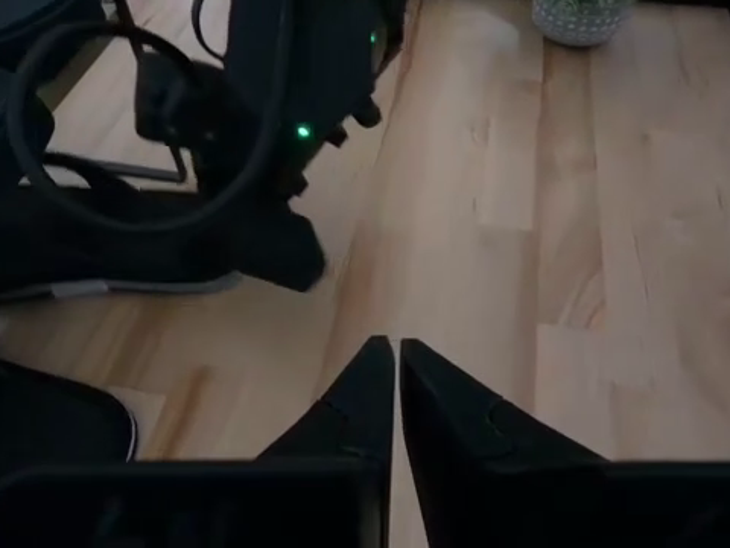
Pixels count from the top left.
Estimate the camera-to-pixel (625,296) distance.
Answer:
That's 35.8 cm.
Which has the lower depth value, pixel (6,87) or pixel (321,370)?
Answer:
Pretty sure it's pixel (6,87).
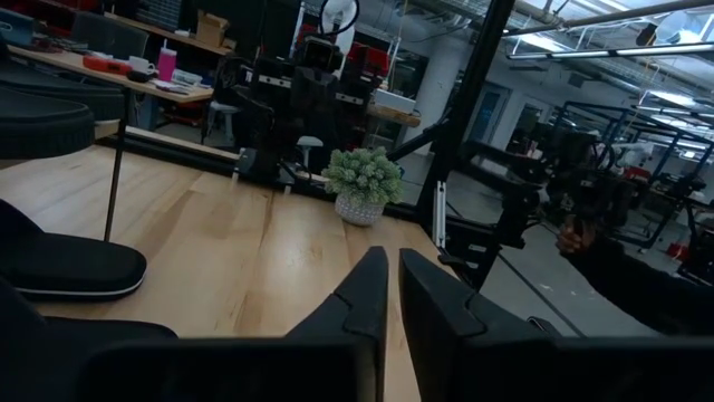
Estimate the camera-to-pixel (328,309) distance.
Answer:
That's 6.8 cm.
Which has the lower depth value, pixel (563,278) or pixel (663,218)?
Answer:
Pretty sure it's pixel (563,278).
